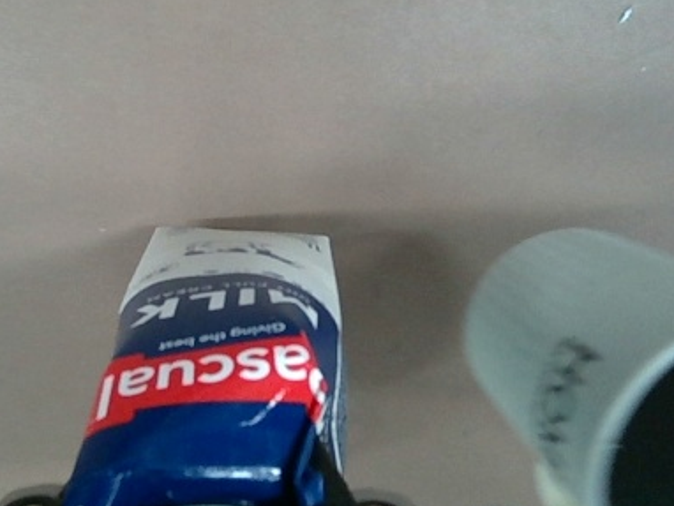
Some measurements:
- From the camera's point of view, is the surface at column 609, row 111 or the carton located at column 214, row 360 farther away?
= surface at column 609, row 111
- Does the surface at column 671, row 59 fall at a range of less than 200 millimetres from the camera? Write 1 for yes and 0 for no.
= 0
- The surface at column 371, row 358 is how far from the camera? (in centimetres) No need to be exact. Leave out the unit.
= 34
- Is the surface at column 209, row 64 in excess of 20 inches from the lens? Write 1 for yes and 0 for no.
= 0
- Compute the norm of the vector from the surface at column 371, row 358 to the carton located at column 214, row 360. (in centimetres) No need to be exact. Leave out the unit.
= 20
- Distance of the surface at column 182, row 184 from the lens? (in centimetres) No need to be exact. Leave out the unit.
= 31
